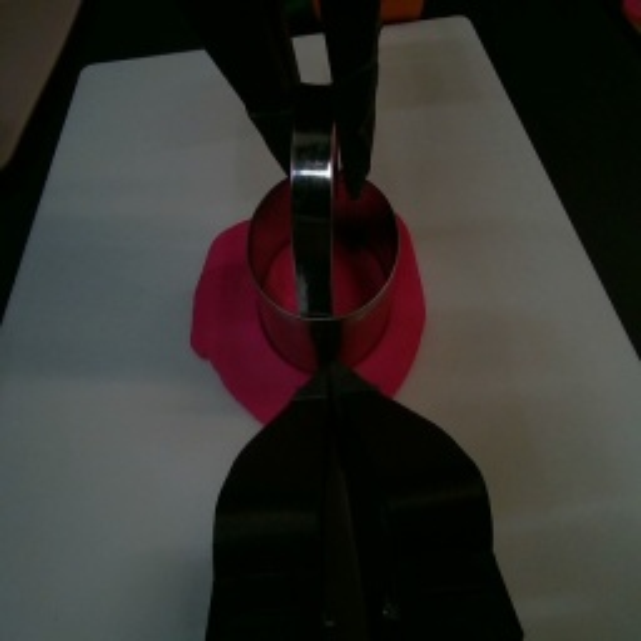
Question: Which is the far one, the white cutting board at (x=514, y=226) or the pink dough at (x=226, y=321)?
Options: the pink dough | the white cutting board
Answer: the white cutting board

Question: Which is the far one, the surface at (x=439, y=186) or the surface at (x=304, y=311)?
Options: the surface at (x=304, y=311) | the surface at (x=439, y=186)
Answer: the surface at (x=439, y=186)

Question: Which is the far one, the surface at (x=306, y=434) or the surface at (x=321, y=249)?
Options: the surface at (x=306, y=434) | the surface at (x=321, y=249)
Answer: the surface at (x=321, y=249)

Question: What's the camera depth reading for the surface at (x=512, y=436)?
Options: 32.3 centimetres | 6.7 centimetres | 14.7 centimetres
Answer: 14.7 centimetres

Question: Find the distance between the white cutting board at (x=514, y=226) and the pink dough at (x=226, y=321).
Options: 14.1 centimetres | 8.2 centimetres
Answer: 14.1 centimetres

